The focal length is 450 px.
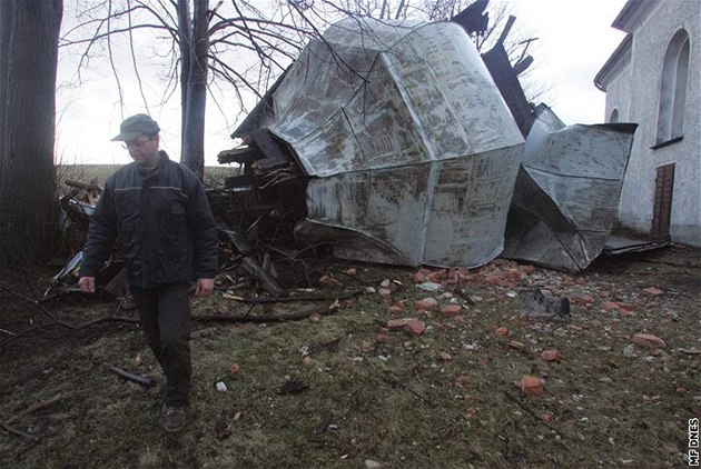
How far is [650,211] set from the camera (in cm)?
1077

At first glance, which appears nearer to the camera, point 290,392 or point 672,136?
point 290,392

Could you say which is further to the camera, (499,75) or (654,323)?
(499,75)

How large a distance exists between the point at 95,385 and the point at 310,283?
2331 millimetres

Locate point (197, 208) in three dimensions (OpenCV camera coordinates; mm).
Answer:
(-865, -148, 2564)

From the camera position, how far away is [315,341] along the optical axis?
351cm

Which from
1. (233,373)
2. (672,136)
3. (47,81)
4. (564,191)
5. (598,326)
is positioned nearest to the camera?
(233,373)

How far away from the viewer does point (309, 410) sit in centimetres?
266

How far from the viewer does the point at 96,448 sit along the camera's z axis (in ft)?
7.80

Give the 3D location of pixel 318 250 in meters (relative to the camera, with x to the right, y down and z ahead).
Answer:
(-0.39, 0.20, 5.59)

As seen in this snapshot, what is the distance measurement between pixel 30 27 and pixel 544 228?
6955mm

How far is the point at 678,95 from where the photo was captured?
10.1 metres

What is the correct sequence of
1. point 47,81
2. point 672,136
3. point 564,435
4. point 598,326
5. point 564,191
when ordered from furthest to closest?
point 672,136
point 564,191
point 47,81
point 598,326
point 564,435

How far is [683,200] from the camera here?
896 cm

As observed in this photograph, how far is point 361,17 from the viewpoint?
16.1 ft

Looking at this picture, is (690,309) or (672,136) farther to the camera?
(672,136)

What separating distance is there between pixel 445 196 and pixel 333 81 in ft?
6.68

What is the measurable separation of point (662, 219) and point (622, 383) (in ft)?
28.6

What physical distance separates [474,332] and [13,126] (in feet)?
17.8

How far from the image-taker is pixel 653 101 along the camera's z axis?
1065 centimetres

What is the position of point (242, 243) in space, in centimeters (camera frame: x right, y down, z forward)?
(-126, 11, 527)

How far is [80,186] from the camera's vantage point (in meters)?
6.33

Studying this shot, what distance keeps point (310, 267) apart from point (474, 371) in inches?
100
